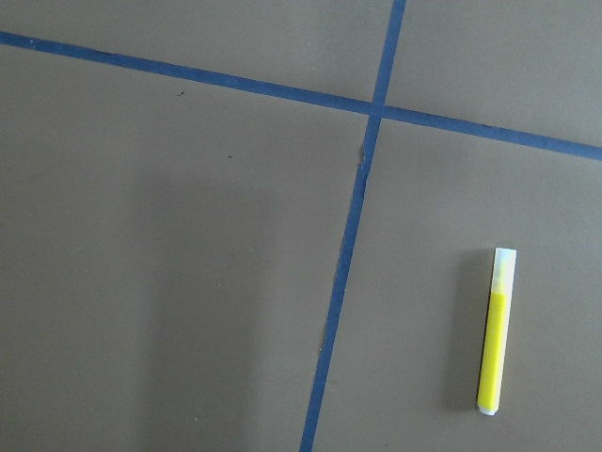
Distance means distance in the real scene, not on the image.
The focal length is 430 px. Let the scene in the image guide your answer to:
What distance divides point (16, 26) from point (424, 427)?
0.476m

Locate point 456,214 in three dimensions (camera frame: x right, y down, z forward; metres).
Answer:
(0.127, -0.008, 0.355)

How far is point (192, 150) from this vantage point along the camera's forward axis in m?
0.358

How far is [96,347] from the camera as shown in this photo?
0.364 meters

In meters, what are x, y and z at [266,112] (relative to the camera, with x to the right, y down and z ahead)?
(-0.028, -0.092, 0.356)

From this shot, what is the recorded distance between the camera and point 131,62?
356mm

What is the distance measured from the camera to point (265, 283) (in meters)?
0.360

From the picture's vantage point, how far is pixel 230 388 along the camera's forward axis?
36.3 cm

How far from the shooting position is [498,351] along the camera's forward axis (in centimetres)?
35.5

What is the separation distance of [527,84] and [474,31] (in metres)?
0.060

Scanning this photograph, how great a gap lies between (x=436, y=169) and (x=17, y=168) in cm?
34.8

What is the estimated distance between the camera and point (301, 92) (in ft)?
1.160

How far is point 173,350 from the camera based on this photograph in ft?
1.191

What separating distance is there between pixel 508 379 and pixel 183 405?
271 millimetres

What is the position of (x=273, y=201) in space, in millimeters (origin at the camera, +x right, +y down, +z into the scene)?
(-23, -19, 358)

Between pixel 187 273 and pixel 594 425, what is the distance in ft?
1.185

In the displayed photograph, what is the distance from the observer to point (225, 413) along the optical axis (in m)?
0.364

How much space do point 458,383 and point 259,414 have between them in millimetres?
168
